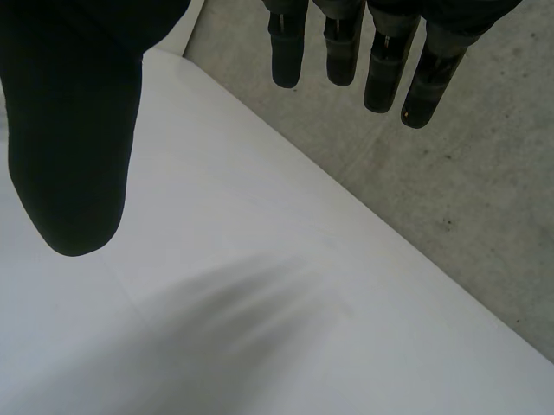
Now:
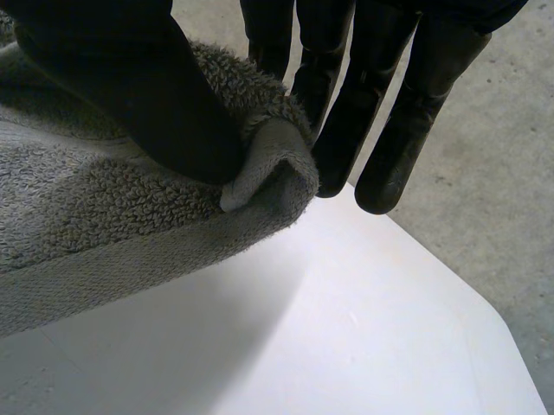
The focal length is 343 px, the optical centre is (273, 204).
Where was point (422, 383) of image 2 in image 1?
out of view
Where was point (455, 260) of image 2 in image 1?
out of view
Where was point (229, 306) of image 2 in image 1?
out of view
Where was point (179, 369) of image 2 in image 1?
out of view
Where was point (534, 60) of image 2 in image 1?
out of view
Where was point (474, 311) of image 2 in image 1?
out of view
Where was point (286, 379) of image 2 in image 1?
out of view
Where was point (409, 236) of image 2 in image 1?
[536, 352]
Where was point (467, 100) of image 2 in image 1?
out of view
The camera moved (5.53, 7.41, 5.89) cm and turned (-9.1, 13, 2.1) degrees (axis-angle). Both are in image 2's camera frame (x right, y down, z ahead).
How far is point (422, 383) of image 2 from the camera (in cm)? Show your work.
Same point in image 1: out of view, so can't triangulate
Estimated depth ≈ 27.4 cm
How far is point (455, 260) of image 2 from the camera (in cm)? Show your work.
Same point in image 1: out of view, so can't triangulate
Estimated depth ≈ 59.9 cm
